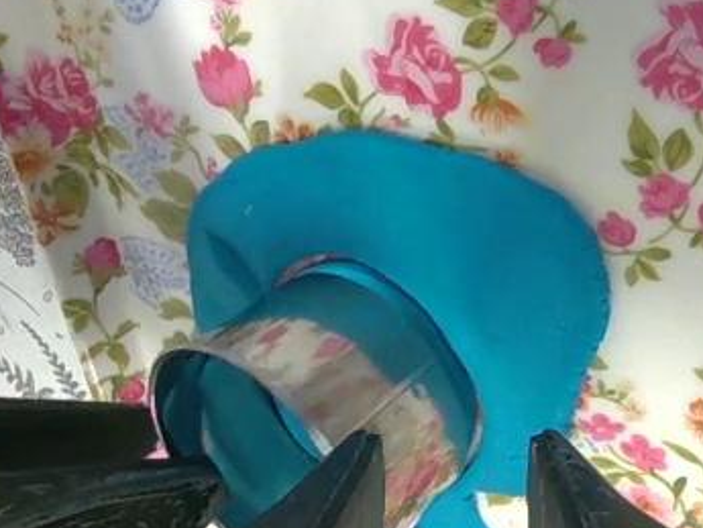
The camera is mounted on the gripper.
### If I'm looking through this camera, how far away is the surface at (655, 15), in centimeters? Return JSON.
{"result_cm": 14.6}

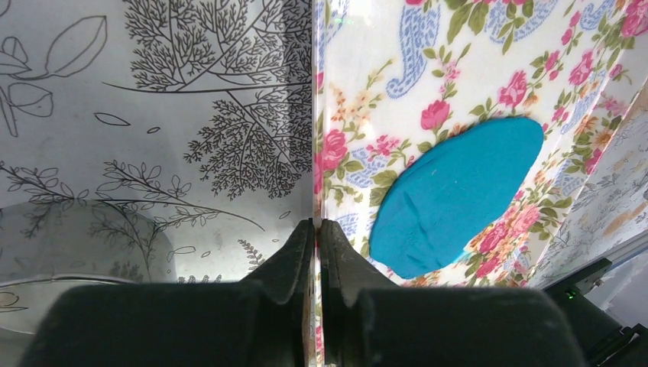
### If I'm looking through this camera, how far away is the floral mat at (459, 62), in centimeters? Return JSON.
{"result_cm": 13.7}

